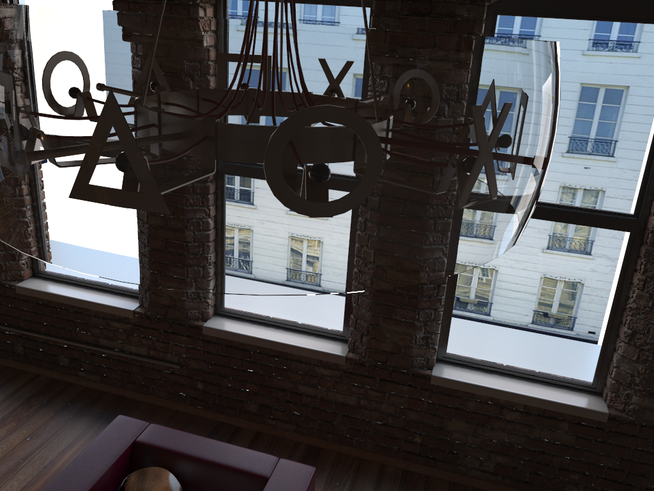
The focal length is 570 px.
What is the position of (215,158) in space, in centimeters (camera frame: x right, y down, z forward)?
(-9, -5, 46)

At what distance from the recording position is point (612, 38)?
270 centimetres

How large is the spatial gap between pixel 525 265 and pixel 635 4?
1.38 m

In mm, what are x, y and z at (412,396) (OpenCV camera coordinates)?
(512, 1057, 3374)

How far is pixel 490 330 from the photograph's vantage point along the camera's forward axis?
10.8ft

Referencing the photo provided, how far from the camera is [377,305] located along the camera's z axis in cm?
325

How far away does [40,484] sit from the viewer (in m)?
3.21

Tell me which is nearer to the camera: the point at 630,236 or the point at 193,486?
the point at 193,486

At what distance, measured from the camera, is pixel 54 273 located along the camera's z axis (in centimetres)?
409

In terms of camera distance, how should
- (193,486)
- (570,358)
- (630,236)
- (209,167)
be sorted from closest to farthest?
(209,167) < (193,486) < (630,236) < (570,358)

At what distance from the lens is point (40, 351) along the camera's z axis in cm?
413

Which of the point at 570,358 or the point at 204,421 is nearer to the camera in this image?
the point at 570,358

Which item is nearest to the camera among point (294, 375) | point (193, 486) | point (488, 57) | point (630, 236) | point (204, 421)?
point (488, 57)

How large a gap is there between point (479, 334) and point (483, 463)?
777 millimetres

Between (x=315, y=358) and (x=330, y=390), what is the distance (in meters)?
0.23

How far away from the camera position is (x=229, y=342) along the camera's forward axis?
363cm

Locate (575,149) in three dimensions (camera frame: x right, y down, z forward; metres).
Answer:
(1.27, -0.36, 2.89)

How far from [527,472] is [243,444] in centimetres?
173

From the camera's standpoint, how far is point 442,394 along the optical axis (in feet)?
10.8

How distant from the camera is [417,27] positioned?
2.71 meters

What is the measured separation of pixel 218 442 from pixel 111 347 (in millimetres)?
1509

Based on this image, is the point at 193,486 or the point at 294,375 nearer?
the point at 193,486

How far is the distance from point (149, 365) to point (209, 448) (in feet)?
4.32
